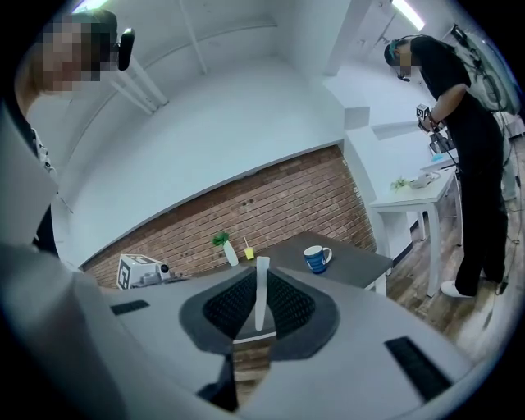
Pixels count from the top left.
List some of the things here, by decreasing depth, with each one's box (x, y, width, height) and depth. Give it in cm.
1. white vase: [223, 241, 16, 26], 93.8 cm
2. green plant: [212, 232, 17, 14], 93.8 cm
3. blue striped mug: [304, 245, 28, 29], 42.0 cm

